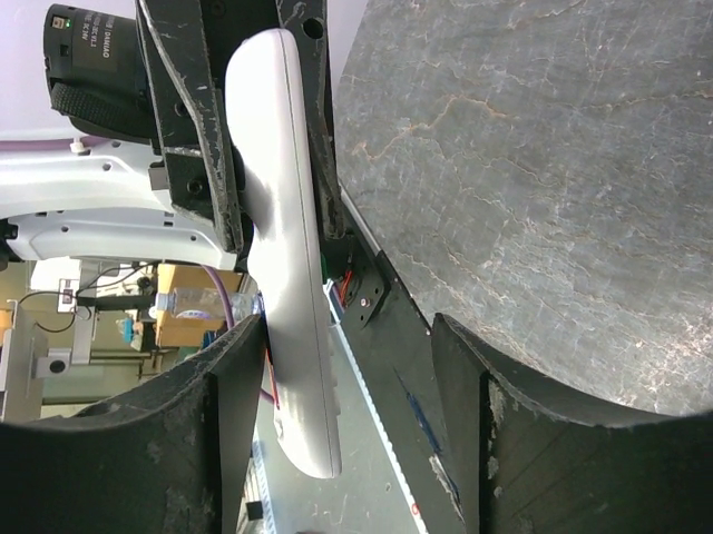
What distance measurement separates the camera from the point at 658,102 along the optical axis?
24.5 centimetres

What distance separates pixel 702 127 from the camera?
225 millimetres

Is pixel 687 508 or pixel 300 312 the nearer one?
pixel 687 508

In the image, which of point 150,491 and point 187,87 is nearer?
point 150,491

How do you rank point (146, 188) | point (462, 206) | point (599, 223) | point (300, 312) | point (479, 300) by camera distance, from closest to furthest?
point (300, 312), point (599, 223), point (146, 188), point (479, 300), point (462, 206)

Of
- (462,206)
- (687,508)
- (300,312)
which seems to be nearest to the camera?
(687,508)

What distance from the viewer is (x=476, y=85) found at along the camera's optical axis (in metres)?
0.379

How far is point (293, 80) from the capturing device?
11.1 centimetres

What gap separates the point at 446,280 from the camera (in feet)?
1.272

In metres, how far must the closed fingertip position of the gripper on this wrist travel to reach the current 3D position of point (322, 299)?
0.024

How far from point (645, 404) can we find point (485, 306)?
13.0 cm

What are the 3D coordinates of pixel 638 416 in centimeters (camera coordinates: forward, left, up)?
(6.4, -4.2, -2.2)

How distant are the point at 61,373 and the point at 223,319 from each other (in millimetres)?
294

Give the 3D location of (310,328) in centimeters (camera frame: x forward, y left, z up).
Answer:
(12.8, 1.3, -1.8)

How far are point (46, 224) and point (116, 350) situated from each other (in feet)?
16.072

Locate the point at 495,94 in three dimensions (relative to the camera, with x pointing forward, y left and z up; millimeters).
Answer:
(358, -116, 144)

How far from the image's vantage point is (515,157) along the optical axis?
33.3 cm

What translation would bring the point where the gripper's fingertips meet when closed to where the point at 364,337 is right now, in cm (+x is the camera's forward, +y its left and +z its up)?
(34.2, -1.4, -6.1)

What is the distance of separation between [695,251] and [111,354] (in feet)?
17.193

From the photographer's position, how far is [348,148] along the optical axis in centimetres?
58.6

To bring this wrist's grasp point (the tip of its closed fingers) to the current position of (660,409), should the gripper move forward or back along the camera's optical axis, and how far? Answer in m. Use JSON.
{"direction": "forward", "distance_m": 0.079}

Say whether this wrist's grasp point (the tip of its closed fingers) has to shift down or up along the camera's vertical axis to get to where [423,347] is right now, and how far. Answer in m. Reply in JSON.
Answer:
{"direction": "down", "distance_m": 0.056}

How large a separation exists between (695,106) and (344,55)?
1.647ft

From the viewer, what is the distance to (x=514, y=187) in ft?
1.086

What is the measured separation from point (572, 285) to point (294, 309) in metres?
0.220

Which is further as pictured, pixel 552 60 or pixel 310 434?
pixel 552 60

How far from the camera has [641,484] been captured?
0.153 ft
